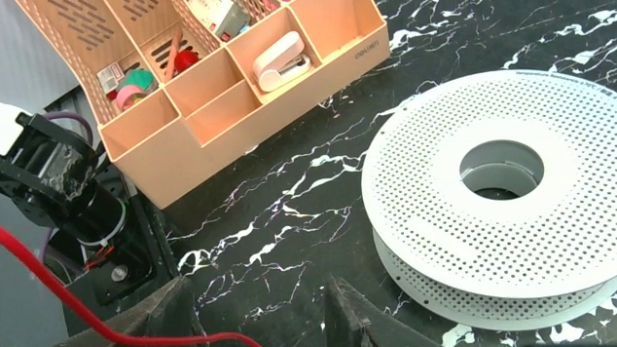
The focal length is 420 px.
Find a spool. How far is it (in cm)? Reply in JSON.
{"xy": [522, 178], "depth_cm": 33.5}
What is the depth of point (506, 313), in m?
0.311
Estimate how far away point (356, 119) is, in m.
0.458
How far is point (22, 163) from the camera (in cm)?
36.8
